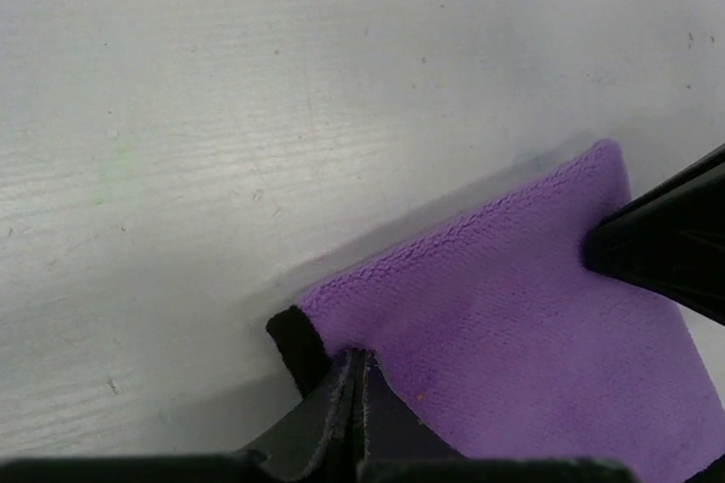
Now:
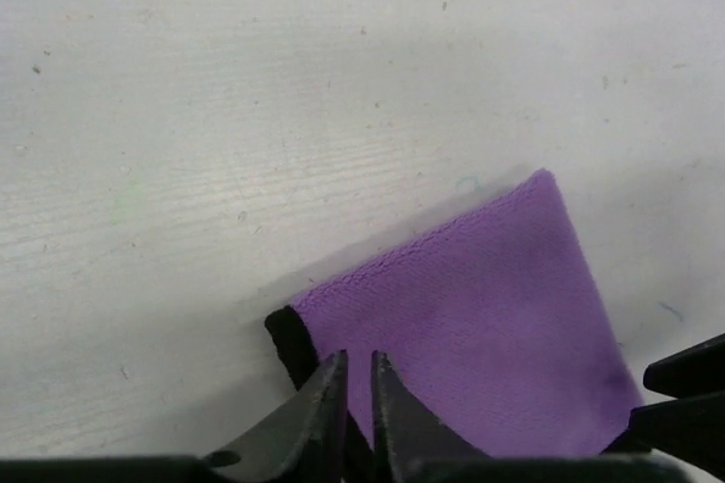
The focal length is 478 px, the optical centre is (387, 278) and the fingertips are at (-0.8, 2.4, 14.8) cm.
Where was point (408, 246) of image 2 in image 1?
[442, 234]
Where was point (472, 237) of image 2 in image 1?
[519, 224]
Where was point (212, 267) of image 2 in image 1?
[220, 257]
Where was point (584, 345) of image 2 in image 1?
[654, 345]
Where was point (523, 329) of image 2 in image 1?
[577, 327]
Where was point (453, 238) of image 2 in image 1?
[497, 224]
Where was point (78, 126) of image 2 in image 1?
[49, 74]
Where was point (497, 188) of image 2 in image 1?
[559, 162]
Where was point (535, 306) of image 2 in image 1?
[590, 298]
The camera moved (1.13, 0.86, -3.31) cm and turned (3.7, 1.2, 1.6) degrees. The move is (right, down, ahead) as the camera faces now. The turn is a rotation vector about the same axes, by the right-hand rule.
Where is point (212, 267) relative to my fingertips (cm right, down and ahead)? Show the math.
In image 1: (220, 257)
Lens distortion: small
Without the rotation = (220, 257) rotated by (-3.7, -1.2, -1.6) degrees = (209, 293)
Parallax in y = 293 − 267 = 26 px
Pixels from centre = 293 − 278 = 15 px
Depth = (focal length × move down − pixels from centre × move ahead) / parallax = (478 × 0.86 − 15 × (-3.31)) / 26 = (411.08 − (-49.65)) / 26 = 460.73 / 26 = 17.7 cm
Right of the camera = (x − centre x) × depth / focal length = (212 − 387) × 17.7 / 478 = -6.5 cm
Down from the camera = (y − centre y) × depth / focal length = (267 − 278) × 17.7 / 478 = -0.4 cm
Offset = (right, down, depth) − fingertips = (-6.5, -0.4, 17.7) − (-0.8, 2.4, 14.8) = (-5.7, -2.8, 2.9) cm
Between the fingers? no
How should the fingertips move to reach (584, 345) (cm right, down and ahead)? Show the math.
In image 1: (654, 345)
Lens distortion: small
Without the rotation = (654, 345) rotated by (-3.7, -1.2, -1.6) degrees = (646, 368)
Parallax in x = 646 − 584 = 62 px
Pixels from centre = 646 − 387 = 259 px
Depth = (focal length × move right − pixels from centre × move ahead) / parallax = (478 × 1.13 − 259 × (-3.31)) / 62 = (540.14 − (-857.29)) / 62 = 1397.43 / 62 = 22.5 cm
Right of the camera = (x − centre x) × depth / focal length = (584 − 387) × 22.5 / 478 = 9.3 cm
Down from the camera = (y − centre y) × depth / focal length = (345 − 278) × 22.5 / 478 = 3.2 cm
Offset = (right, down, depth) − fingertips = (9.3, 3.2, 22.5) − (-0.8, 2.4, 14.8) = (10.1, 0.8, 7.7) cm
Between the fingers? no
